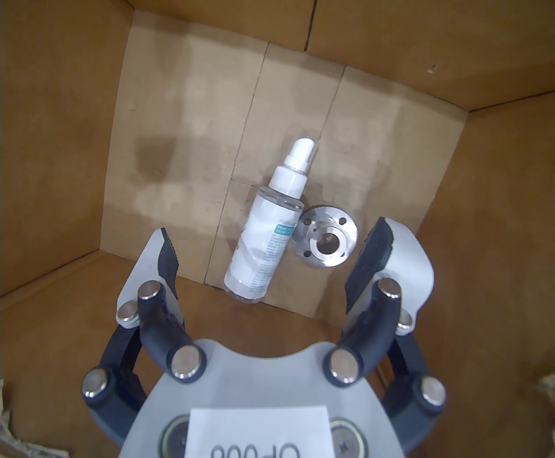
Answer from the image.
the white spray bottle width, estimated (mm): 36
round metal flange position in the image: (326, 241)
